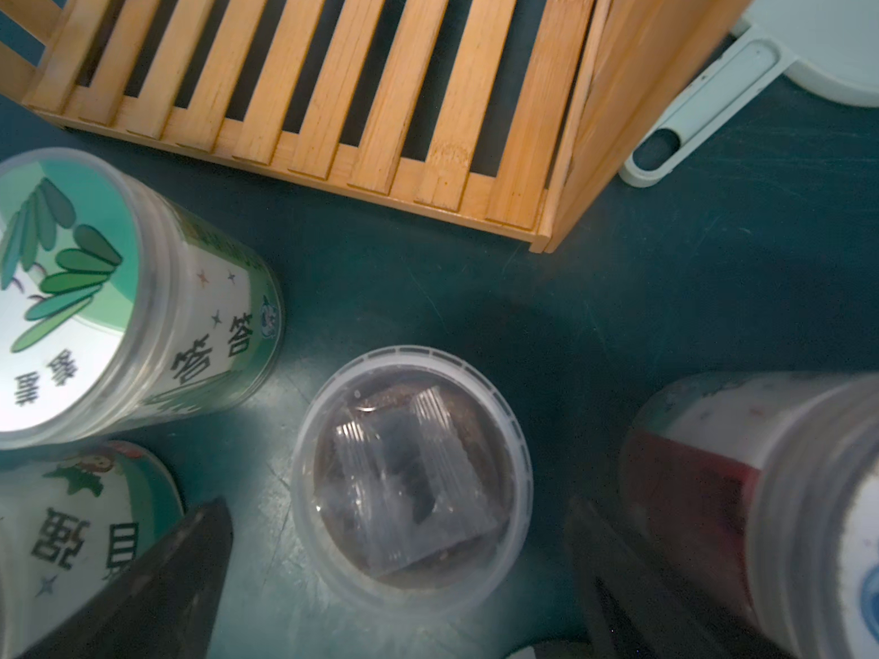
fingertip distance (the lid at (413,468)) (m): 0.020
